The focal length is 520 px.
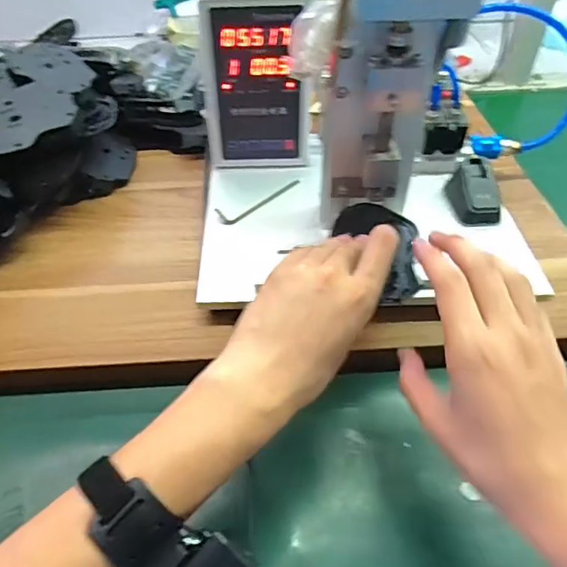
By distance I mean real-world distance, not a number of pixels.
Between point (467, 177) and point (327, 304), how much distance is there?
0.270m

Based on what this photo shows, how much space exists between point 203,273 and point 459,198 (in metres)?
0.262

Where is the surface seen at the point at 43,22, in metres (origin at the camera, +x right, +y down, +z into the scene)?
(-0.444, -0.481, 0.925)

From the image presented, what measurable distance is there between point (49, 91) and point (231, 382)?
0.408 meters

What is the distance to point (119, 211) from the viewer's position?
56.8 cm

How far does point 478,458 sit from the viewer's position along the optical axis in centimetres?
27.8

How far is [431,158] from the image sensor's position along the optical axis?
21.97 inches

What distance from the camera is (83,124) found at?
21.23 inches

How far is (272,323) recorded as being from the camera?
1.053 feet

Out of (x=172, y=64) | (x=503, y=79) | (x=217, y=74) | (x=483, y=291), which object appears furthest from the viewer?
(x=503, y=79)

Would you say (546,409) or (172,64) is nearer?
(546,409)

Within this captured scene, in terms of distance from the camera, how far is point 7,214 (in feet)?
1.682

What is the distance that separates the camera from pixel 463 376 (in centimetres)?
28.6

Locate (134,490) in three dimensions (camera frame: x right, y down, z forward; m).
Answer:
(-0.077, 0.108, 0.265)

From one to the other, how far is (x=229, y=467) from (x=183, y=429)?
3.3 centimetres

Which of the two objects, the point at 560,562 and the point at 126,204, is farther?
the point at 126,204

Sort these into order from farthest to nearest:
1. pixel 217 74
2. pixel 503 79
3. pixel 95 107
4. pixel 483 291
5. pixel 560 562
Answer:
pixel 503 79 > pixel 95 107 > pixel 217 74 > pixel 483 291 > pixel 560 562

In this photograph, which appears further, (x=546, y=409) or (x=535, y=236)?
(x=535, y=236)

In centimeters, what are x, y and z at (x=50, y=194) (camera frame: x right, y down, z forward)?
(-24.3, -9.3, 52.7)

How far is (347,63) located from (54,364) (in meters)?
0.340

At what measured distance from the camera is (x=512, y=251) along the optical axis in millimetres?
476

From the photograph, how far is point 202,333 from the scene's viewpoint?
0.463 meters

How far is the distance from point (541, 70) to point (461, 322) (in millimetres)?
739
